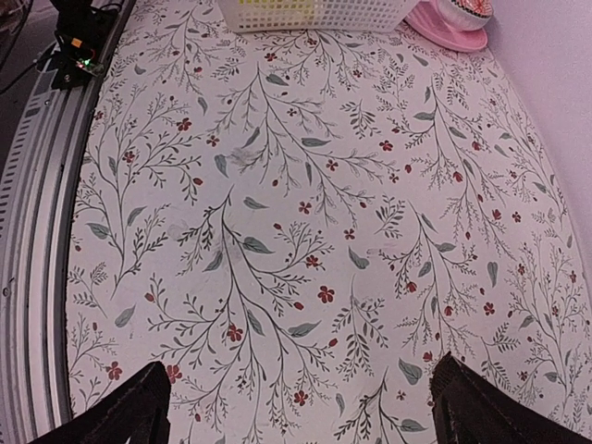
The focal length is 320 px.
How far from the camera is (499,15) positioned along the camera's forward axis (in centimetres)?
47.2

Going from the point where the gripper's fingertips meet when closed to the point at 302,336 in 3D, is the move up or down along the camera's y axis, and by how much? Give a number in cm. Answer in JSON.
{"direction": "down", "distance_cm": 5.8}

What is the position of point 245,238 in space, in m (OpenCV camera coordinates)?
(-0.052, 0.019, 0.314)

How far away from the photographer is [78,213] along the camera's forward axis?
300 mm

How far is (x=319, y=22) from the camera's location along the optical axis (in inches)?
16.47

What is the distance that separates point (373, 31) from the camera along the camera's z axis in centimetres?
46.2

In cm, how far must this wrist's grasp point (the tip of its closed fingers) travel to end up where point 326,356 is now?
20.6

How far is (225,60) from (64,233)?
1.017 feet

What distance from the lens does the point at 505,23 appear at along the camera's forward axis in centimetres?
46.3

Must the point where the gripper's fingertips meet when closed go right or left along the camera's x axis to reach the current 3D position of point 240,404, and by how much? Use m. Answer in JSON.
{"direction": "left", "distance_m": 0.054}

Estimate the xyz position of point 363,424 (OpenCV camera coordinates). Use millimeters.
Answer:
(65, 200, 260)

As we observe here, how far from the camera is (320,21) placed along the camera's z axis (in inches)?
16.39

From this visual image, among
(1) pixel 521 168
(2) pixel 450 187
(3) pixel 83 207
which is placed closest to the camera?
(3) pixel 83 207

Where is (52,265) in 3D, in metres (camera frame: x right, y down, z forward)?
(-0.272, 0.050, 0.276)

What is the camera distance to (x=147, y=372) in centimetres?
8.2

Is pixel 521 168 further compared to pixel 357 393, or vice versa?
pixel 521 168

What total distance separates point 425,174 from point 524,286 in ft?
0.660

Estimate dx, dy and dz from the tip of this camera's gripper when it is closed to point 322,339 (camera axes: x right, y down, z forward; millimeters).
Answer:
(23, 63, 193)

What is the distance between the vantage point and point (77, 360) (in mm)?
246

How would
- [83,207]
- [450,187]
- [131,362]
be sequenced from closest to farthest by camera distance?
[131,362] < [83,207] < [450,187]

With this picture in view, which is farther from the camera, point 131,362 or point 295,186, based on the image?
point 295,186

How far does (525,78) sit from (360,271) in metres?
0.513

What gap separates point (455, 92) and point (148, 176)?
0.461 meters

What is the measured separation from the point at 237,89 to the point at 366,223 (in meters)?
0.236

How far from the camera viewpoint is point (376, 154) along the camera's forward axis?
1.205 ft

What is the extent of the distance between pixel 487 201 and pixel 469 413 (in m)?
0.368
